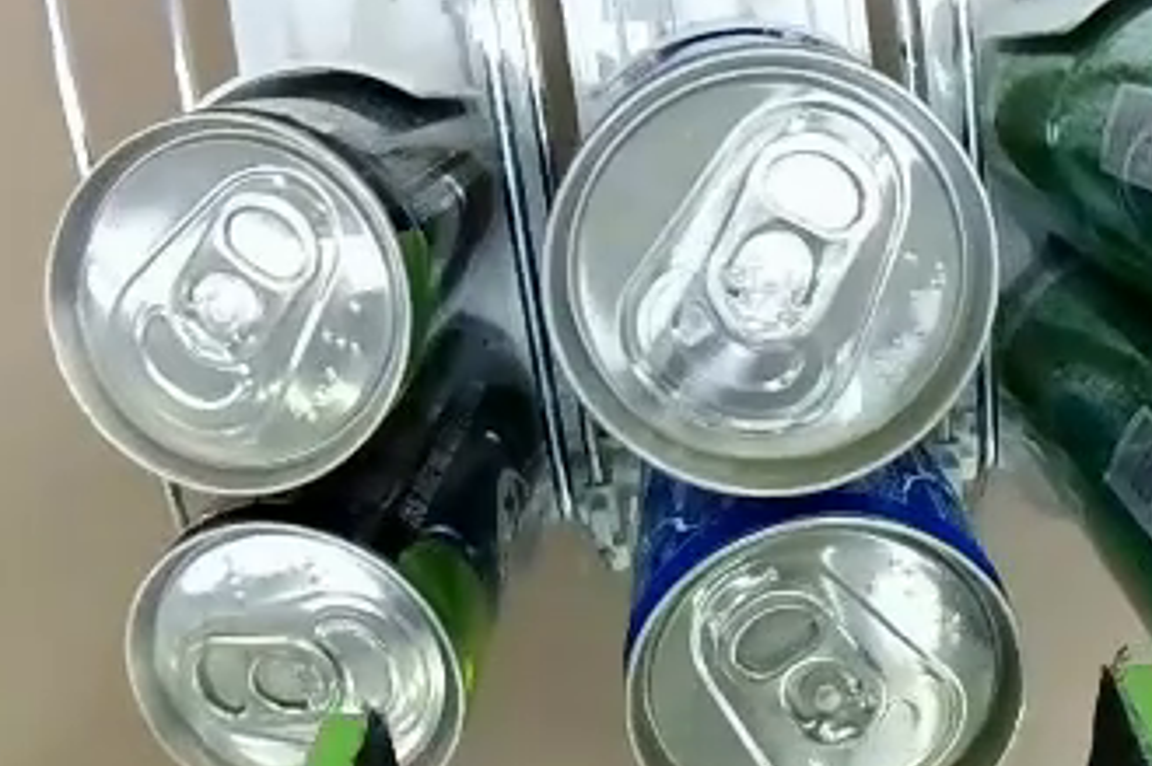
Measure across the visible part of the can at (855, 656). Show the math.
Real size ≈ 4.9 cm
Endpoints: (627, 675), (1018, 643)
Size in pixels = √((1018 − 627)² + (675 − 643)²) = 392 px
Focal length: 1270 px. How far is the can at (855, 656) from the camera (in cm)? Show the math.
Depth = focal length × real size / size in pixels = 1270 × 4.9 / 392 = 15.9 cm
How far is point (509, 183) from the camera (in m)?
0.269
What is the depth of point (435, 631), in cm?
17.2
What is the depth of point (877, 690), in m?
0.154
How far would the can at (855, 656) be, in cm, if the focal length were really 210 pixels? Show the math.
Depth = focal length × real size / size in pixels = 210 × 4.9 / 392 = 2.6 cm
